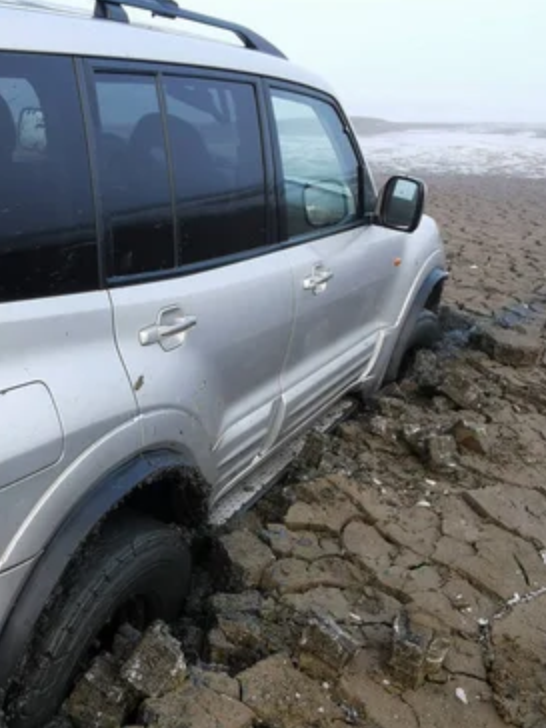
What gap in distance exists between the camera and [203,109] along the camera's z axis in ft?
8.00

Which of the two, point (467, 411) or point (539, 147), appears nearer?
point (467, 411)

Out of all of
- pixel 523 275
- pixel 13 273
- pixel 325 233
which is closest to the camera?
pixel 13 273

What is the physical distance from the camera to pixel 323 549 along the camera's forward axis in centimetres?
293

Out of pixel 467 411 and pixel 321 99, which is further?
pixel 467 411

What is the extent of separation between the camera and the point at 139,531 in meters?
2.05

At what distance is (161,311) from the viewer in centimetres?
205

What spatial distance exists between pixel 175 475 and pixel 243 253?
32.0 inches

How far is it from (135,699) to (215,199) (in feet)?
4.89

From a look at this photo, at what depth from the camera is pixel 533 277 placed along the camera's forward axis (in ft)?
25.3

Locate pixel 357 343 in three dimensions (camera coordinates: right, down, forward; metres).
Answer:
(0.39, -0.10, 3.68)

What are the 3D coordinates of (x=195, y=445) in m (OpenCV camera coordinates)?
(-0.23, 0.24, 2.27)

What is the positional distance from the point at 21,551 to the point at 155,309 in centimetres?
74

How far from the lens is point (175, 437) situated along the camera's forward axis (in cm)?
213

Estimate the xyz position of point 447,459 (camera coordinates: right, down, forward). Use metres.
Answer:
(0.80, 0.44, 3.61)

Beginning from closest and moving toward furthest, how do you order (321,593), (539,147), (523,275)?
1. (321,593)
2. (523,275)
3. (539,147)

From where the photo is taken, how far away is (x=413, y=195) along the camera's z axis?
3.56 metres

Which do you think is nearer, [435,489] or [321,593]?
[321,593]

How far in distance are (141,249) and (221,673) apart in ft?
3.99

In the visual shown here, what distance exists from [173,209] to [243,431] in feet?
2.76

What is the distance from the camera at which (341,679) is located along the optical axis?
2.23 metres

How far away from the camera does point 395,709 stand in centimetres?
218

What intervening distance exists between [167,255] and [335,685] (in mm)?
1321
